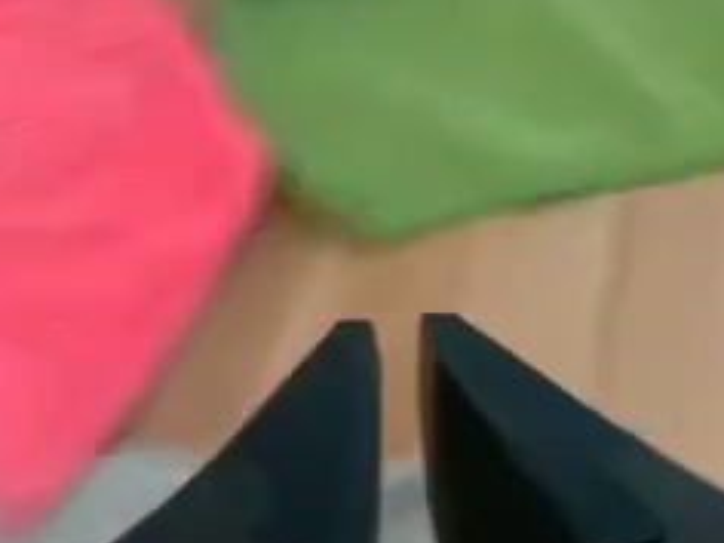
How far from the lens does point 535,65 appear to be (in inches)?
13.59

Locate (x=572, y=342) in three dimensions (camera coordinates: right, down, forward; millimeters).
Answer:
(60, 20, 297)

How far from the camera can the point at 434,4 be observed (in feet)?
1.140

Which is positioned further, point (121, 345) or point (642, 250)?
point (642, 250)

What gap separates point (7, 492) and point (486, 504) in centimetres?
18.2

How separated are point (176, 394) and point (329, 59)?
0.126 meters

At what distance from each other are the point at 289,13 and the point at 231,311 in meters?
0.112

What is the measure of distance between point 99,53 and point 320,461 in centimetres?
25.1

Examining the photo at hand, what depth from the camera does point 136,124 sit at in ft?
0.946

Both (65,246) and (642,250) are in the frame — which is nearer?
(65,246)

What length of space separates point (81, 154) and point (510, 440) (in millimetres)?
229

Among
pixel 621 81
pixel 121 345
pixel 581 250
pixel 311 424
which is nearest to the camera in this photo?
pixel 311 424

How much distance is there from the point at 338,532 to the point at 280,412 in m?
0.019

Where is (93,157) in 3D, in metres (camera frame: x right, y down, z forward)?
(-0.078, -0.033, 0.281)

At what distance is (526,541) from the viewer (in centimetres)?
7.3

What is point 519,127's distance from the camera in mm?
329

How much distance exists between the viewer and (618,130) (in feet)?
1.116

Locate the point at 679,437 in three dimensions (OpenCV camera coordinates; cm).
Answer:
(8.9, 4.6, 29.0)

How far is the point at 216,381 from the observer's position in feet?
0.873

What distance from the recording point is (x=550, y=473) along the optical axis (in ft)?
0.234

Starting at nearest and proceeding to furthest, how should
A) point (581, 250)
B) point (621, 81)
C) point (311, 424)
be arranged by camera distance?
point (311, 424) < point (581, 250) < point (621, 81)

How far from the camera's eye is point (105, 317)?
0.852 ft
